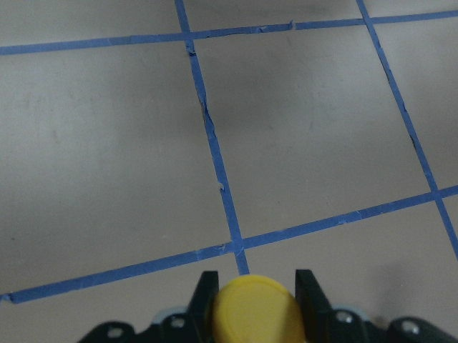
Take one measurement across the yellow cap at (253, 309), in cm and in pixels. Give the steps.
Actual size ≈ 3.5 cm
Edges: (213, 309), (299, 309)
Size in pixels = 299 − 213 = 86 px
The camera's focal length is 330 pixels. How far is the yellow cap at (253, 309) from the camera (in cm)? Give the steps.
Depth = focal length × actual size ÷ size in pixels = 330 × 3.5 ÷ 86 = 13.4 cm
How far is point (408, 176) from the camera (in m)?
0.378
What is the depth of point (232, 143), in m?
0.349
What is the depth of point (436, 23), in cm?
45.4
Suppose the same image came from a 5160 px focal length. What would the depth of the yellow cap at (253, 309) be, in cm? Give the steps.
Depth = focal length × actual size ÷ size in pixels = 5160 × 3.5 ÷ 86 = 210.0 cm
